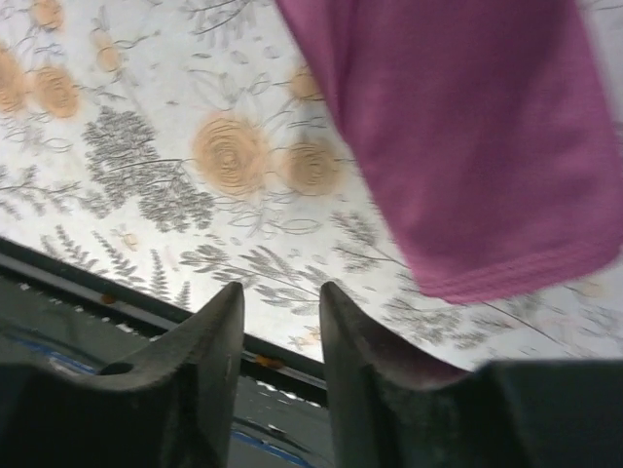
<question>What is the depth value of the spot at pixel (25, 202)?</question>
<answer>Around 26.1cm.</answer>
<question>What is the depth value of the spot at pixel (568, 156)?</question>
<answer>Around 15.9cm.</answer>
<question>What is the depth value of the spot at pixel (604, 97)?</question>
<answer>Around 15.2cm.</answer>
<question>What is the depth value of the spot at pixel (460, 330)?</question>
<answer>Around 21.5cm.</answer>
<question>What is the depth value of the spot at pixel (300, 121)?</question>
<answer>Around 19.1cm.</answer>
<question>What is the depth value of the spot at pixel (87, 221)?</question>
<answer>Around 25.3cm.</answer>
